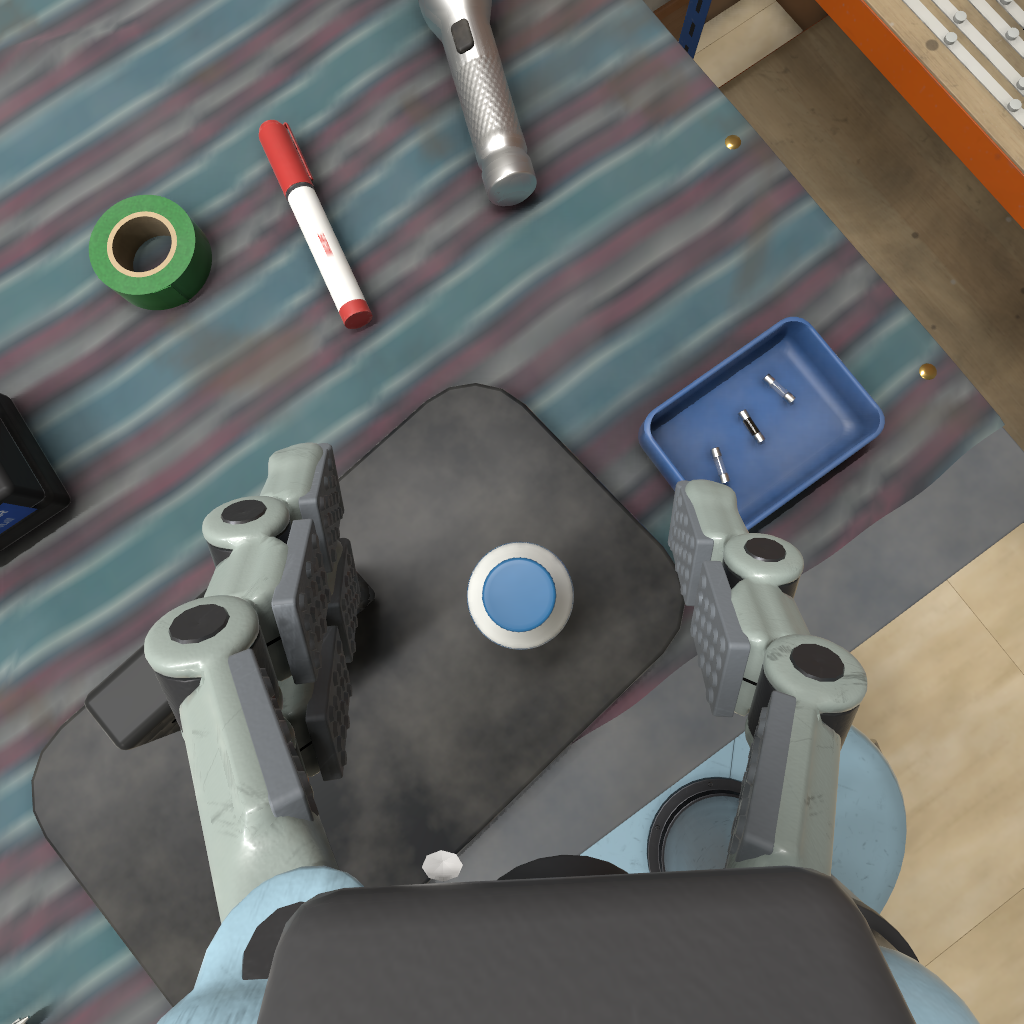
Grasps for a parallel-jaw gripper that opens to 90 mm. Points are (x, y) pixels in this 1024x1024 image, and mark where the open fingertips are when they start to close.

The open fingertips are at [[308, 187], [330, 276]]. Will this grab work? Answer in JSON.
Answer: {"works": false, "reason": "too_narrow"}

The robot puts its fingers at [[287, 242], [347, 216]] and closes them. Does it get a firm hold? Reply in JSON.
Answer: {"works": true}

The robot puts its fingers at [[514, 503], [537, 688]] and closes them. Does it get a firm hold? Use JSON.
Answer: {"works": true}

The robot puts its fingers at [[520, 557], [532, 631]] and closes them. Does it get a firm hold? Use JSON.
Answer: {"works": false, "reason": "too_narrow"}

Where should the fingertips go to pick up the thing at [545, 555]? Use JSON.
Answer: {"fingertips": [[479, 658], [561, 533]]}

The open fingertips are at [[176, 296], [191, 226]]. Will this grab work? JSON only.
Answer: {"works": false, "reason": "too_narrow"}

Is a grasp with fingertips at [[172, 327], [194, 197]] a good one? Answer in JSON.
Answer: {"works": true}

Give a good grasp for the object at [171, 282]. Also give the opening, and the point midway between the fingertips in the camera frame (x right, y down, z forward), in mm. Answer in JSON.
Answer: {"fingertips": [[107, 308], [208, 211]], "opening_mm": 83, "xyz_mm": [-212, -151, 367]}

